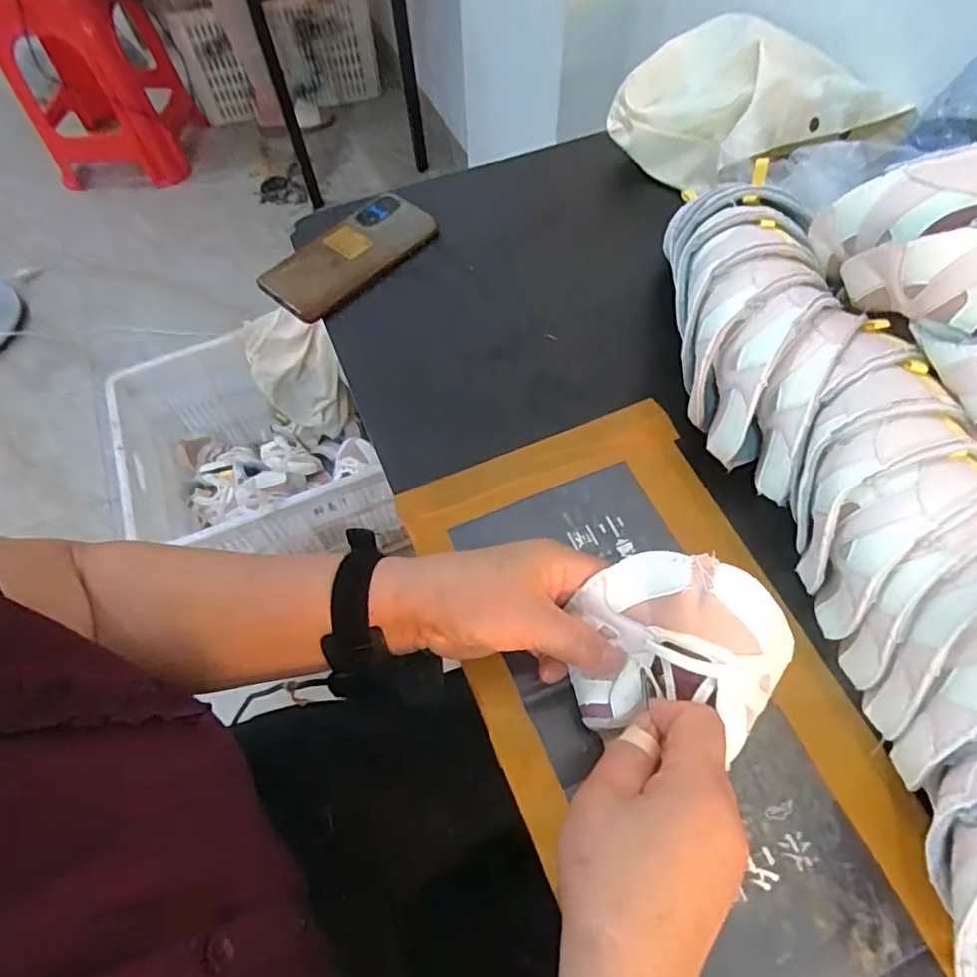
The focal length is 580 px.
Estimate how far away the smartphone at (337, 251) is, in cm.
54.5
